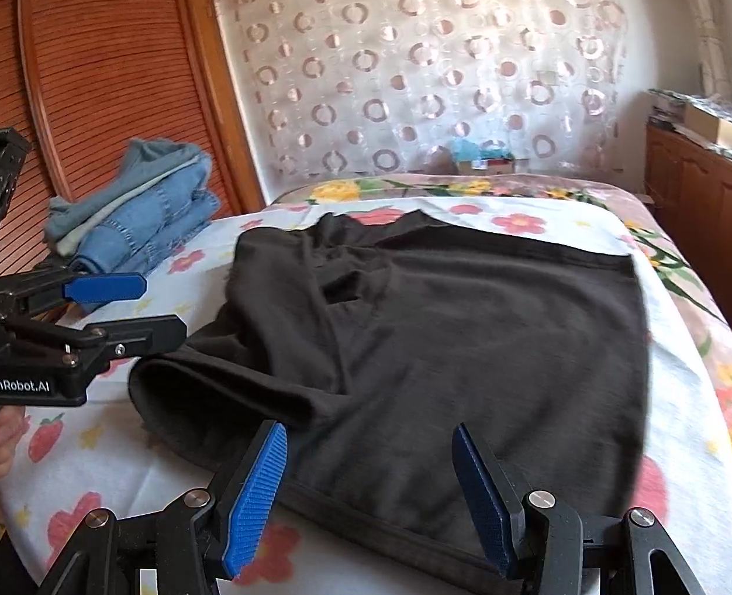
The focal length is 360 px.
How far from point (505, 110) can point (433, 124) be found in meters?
0.455

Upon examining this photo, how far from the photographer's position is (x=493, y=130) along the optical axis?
1958 mm

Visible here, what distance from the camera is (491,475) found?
0.077 m

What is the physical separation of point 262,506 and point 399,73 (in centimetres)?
231.9

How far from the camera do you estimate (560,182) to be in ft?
4.312

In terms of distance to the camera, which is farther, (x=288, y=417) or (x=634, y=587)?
(x=288, y=417)

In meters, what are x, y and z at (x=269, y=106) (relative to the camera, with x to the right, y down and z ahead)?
(-0.651, -1.325, 2.195)

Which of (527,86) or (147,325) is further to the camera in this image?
(527,86)

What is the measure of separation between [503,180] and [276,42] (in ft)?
5.678

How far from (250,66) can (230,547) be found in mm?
2673

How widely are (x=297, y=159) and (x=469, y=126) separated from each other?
1.172 m

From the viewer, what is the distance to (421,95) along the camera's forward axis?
195.3 centimetres

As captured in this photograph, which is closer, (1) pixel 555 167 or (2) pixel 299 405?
(2) pixel 299 405

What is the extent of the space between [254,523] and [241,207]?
4.977 feet

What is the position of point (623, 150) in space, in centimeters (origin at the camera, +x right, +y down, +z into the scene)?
(158.3, -97.3, 171.5)

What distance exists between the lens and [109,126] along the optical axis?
2.667 feet

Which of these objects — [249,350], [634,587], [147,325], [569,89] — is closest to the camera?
[634,587]

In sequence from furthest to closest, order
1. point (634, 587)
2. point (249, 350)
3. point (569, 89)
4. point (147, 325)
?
point (569, 89) > point (249, 350) > point (147, 325) > point (634, 587)

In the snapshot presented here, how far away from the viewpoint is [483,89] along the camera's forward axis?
1831mm

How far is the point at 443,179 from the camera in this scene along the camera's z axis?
1.481m

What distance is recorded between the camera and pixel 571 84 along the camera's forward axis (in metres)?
1.613

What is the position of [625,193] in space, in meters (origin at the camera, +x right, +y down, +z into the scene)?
(1.095, -0.479, 1.220)

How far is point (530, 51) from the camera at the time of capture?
1.586 meters
